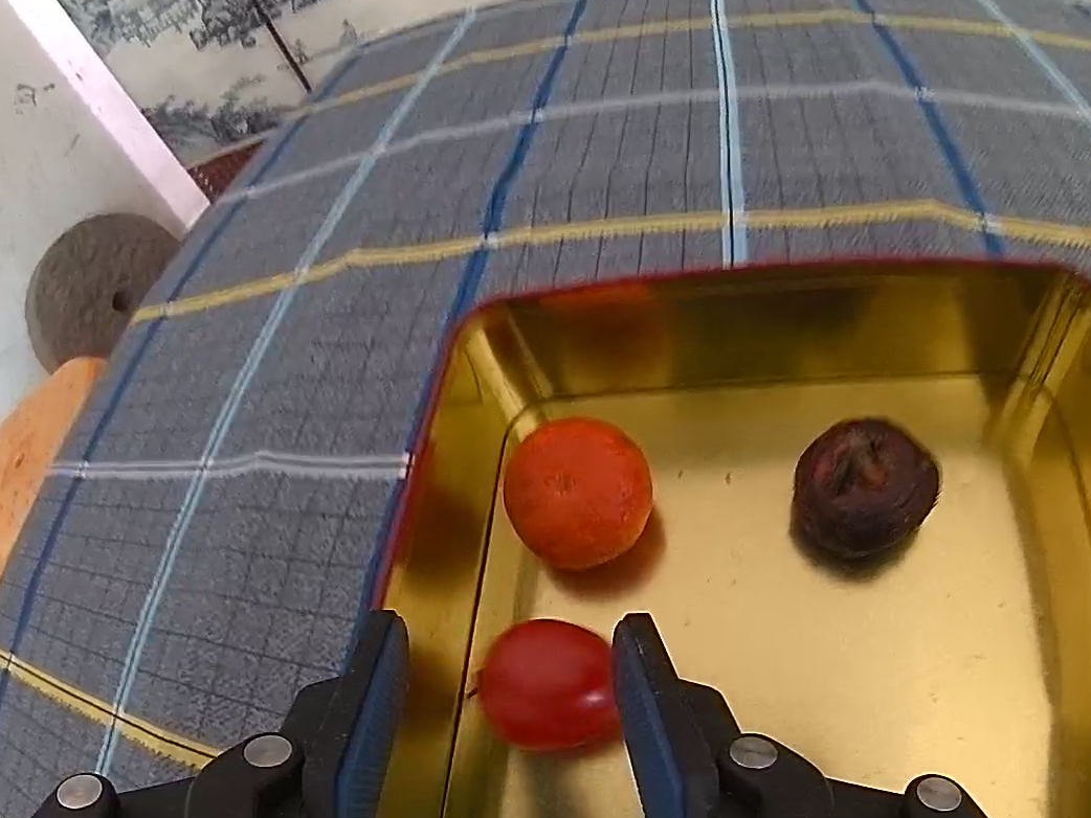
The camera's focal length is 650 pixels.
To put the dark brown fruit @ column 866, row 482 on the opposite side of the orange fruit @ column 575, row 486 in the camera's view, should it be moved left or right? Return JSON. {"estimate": "left"}
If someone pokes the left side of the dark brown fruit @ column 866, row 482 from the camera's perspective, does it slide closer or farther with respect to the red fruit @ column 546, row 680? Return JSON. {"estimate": "farther"}
